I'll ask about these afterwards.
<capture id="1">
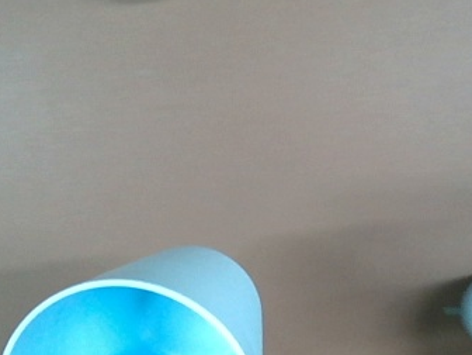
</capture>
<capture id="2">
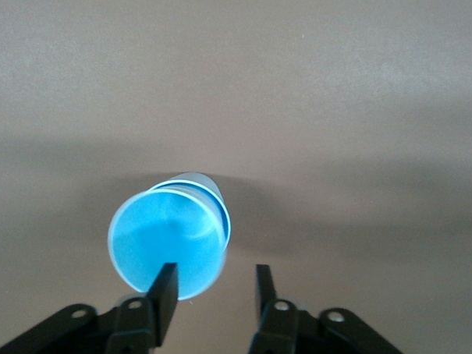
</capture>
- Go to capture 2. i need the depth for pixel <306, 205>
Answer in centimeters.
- 31.3cm.
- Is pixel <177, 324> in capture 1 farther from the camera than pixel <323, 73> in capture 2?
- No.
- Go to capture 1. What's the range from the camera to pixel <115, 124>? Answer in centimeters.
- 37.0cm.
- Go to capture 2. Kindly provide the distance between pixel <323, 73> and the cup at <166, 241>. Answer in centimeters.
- 21.4cm.
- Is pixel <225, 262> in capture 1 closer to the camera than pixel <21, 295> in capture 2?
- Yes.
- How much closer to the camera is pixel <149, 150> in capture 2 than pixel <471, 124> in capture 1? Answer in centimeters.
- 7.1cm.
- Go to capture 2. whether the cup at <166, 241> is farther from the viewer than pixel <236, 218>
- No.
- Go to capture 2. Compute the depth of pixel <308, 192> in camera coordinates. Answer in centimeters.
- 31.1cm.
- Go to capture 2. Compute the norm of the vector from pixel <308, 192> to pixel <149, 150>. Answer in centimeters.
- 16.6cm.
